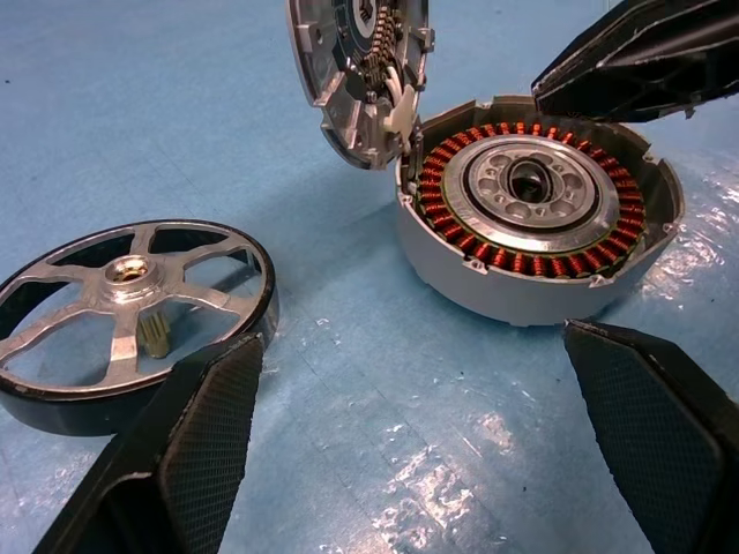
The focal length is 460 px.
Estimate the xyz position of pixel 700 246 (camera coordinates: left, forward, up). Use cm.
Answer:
(-13.5, 18.3, 1.4)

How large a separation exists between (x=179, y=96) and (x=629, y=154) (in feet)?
0.703

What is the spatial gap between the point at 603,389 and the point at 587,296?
0.054m

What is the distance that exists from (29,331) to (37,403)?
0.074 ft

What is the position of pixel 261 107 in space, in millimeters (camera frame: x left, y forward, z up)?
(56, 232, 89)

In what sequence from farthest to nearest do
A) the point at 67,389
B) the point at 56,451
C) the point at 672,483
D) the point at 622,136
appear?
the point at 622,136 > the point at 56,451 > the point at 67,389 > the point at 672,483

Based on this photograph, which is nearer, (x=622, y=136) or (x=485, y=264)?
(x=485, y=264)

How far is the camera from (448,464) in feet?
0.436

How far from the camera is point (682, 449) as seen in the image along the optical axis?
6.6cm

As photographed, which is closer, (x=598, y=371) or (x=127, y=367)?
(x=598, y=371)

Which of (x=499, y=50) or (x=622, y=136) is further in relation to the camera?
(x=499, y=50)

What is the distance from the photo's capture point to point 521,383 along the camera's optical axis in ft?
0.484

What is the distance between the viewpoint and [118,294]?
128mm

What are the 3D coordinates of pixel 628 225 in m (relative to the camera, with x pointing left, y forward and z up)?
(-0.083, 0.145, 0.018)

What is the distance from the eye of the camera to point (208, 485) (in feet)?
0.236

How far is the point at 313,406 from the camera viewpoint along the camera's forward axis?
144 millimetres

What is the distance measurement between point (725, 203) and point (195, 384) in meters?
0.229

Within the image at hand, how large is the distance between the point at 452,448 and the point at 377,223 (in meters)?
0.095

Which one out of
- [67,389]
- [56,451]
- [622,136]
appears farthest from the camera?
[622,136]

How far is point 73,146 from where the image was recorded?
216mm

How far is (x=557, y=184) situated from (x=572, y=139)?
0.029 metres

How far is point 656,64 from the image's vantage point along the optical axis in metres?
0.103

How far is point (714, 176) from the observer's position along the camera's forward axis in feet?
0.685
